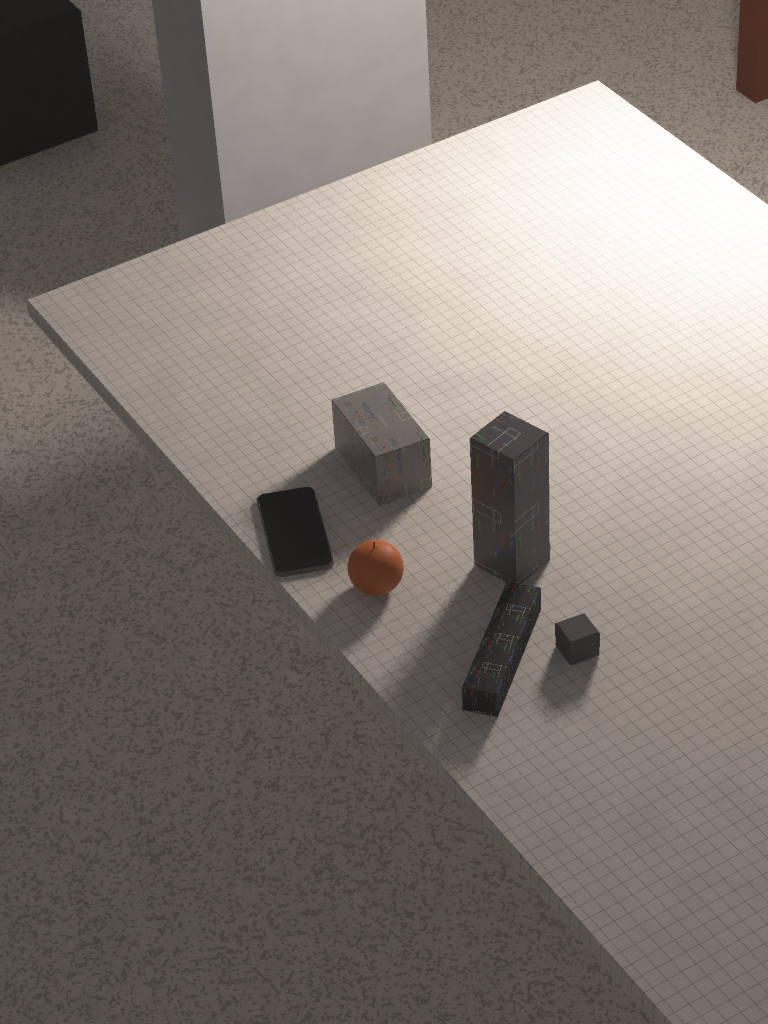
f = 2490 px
As far as I can tell, the block at 577,639 is 10 feet from the camera.
The distance of pixel 491,509 from pixel 338,443 is about 1 foot.
In this image, the depth of the box at 510,498 is roughly 10 feet.
The camera sees pixel 341,906 at a depth of 11 feet.
